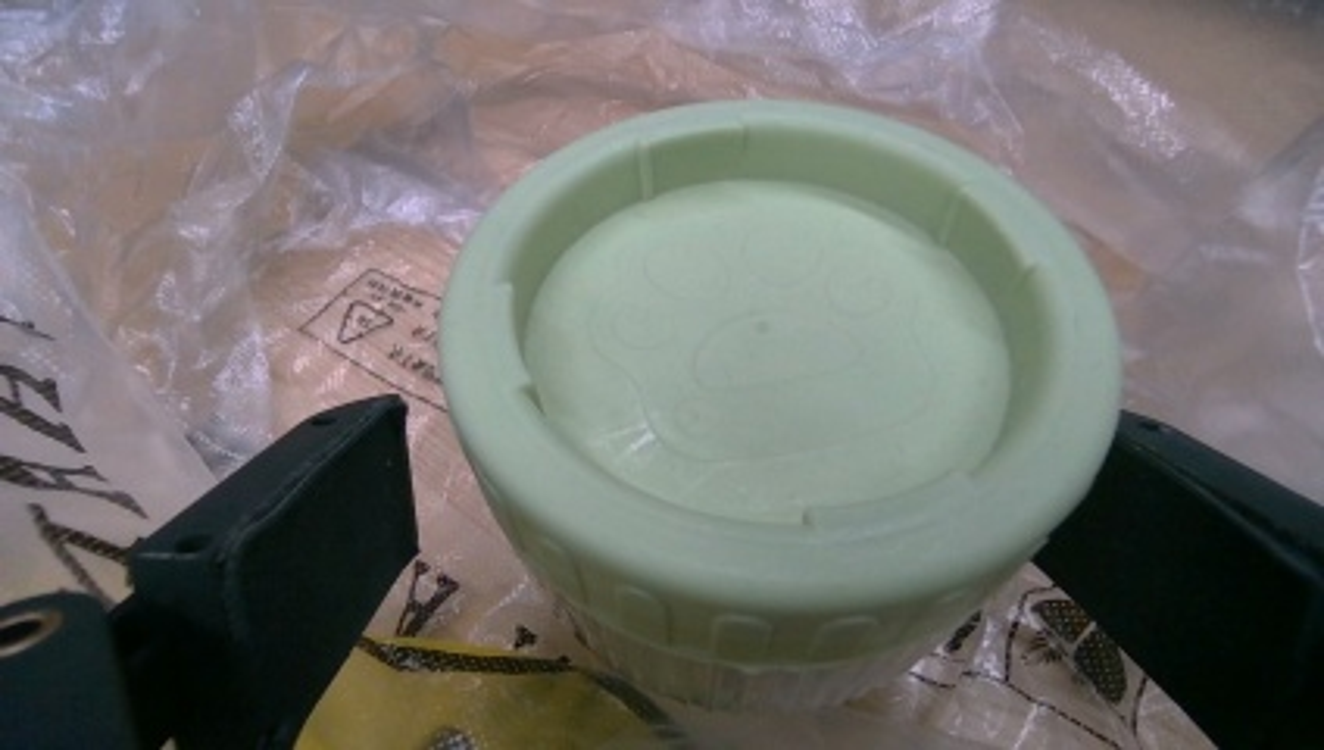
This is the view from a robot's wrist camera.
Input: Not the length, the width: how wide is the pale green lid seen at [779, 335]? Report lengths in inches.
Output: Around 2.8 inches, I'd say.
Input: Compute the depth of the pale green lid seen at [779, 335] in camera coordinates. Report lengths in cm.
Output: 8.8 centimeters or so.
